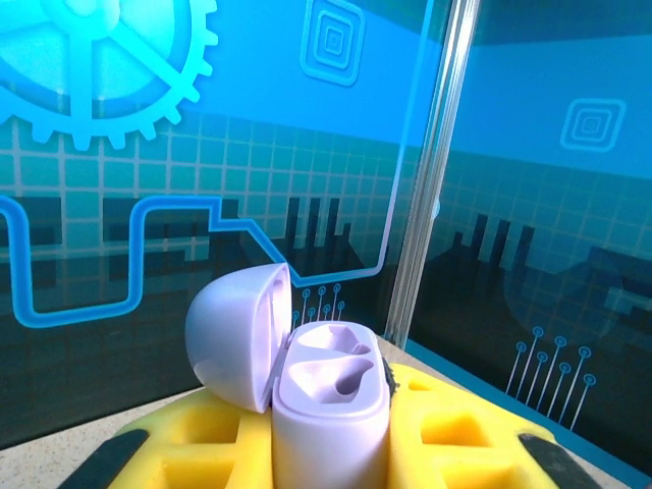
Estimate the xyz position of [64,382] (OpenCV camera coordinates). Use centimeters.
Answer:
(-31.7, 16.8, 47.6)

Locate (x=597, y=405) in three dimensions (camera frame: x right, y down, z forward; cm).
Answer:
(42.6, 25.4, 61.5)

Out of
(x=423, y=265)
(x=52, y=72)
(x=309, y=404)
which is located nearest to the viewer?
(x=309, y=404)

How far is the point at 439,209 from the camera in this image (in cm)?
81.1

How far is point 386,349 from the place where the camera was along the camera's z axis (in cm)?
80.1

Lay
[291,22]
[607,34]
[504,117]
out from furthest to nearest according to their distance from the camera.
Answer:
1. [504,117]
2. [607,34]
3. [291,22]

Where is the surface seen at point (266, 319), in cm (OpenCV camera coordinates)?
(-1.0, 1.3, 7.0)

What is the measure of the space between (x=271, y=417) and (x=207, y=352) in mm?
15

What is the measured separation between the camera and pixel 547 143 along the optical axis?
64.8 centimetres

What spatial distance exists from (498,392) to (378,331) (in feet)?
0.876

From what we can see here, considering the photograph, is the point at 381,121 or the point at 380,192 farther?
the point at 380,192

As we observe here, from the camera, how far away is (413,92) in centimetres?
73.2

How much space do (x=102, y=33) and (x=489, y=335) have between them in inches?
29.49

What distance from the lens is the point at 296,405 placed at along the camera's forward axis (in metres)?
0.061

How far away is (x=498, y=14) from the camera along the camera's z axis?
695 mm

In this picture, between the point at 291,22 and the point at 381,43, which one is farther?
the point at 381,43

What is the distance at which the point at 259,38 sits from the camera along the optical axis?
0.518 meters

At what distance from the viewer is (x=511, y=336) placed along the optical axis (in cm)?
71.2

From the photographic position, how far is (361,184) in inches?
28.13

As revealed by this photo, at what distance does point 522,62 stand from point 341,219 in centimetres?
40.8

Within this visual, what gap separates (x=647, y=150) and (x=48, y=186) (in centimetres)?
76.0

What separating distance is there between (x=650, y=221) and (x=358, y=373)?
661 mm

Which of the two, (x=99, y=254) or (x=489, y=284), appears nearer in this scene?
(x=99, y=254)
